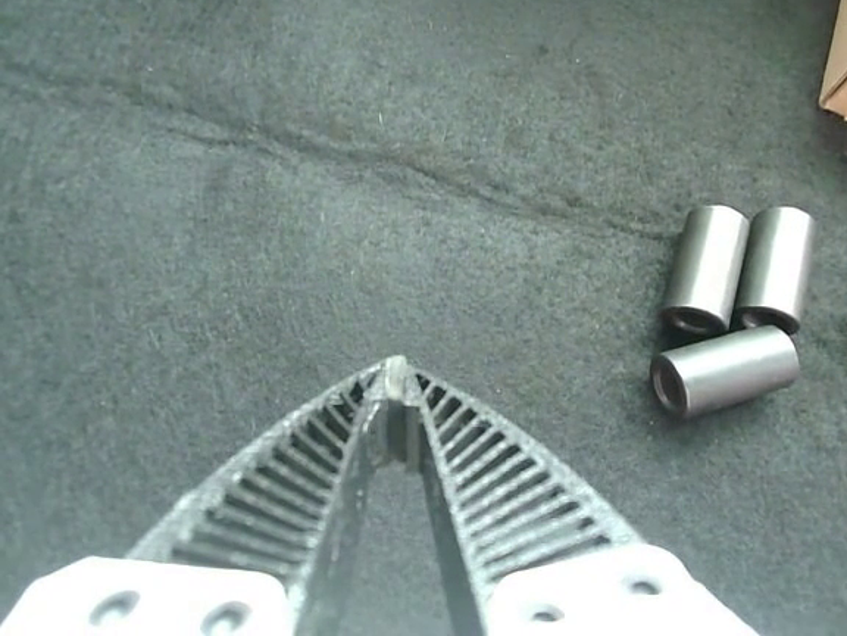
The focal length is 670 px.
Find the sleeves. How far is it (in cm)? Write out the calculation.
Position in the image: (731, 371)
Opposite edges: (653, 391), (795, 351)
Size in pixels = sqrt((795 - 653)^2 + (391 - 351)^2) = 148 px
Real size: about 3.8 cm
Depth = focal length * real size / size in pixels = 670 * 3.8 / 148 = 17.2 cm
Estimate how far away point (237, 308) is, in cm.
17.7
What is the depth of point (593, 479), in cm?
17.3
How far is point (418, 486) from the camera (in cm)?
16.6
